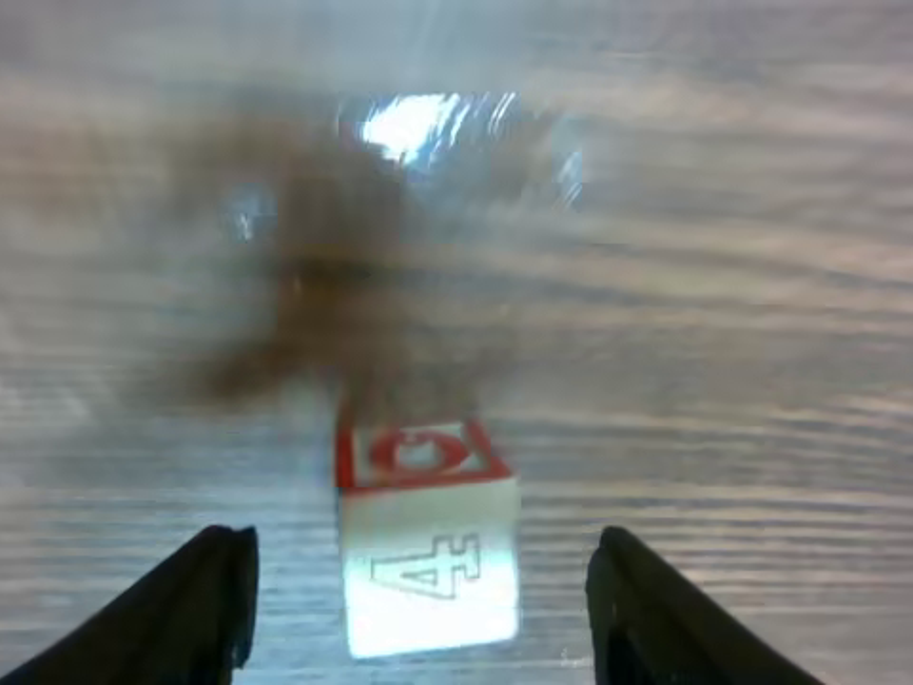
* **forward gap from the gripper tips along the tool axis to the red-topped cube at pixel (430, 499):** 0.6 centimeters
